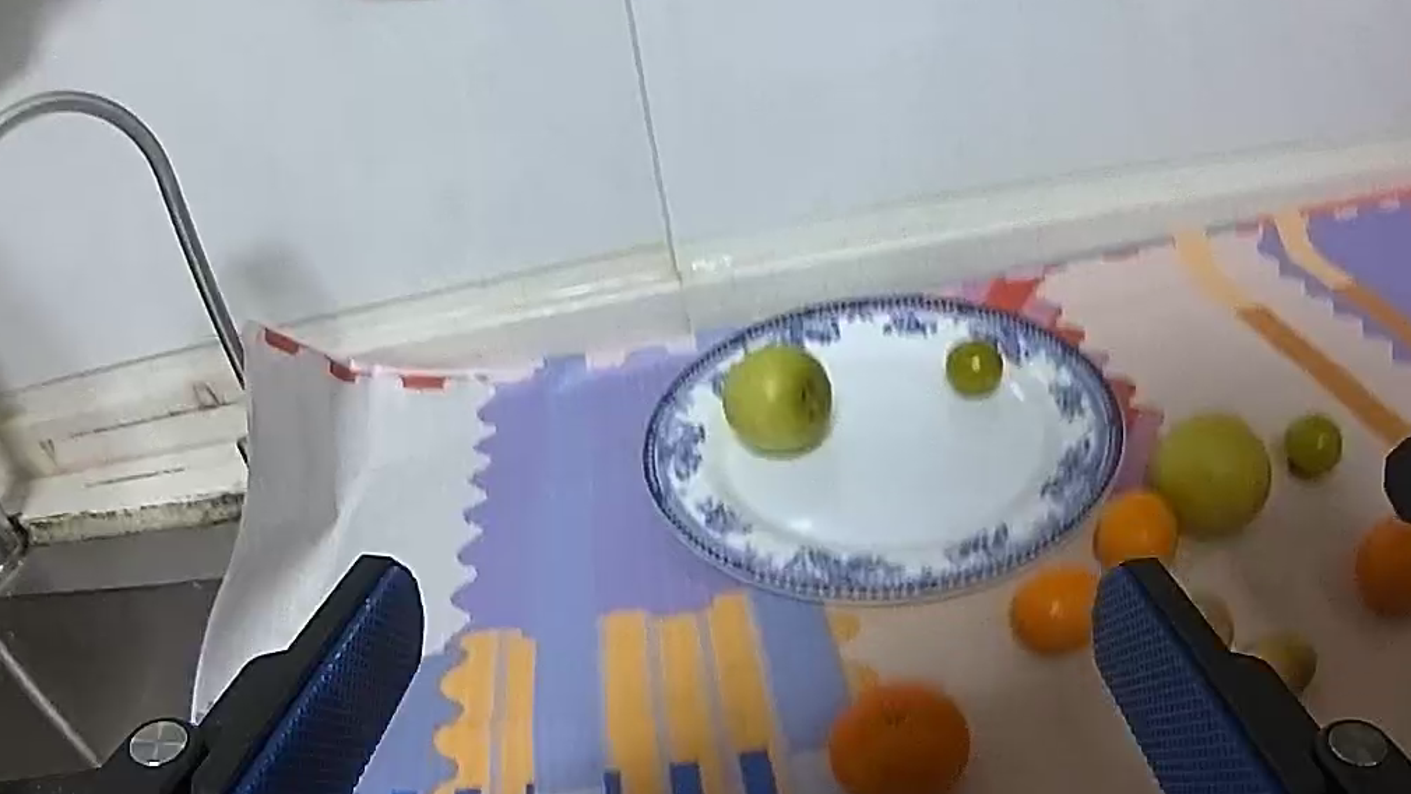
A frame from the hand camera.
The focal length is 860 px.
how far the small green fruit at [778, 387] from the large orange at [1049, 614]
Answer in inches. 6.2 inches
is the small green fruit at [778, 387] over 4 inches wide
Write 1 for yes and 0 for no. 0
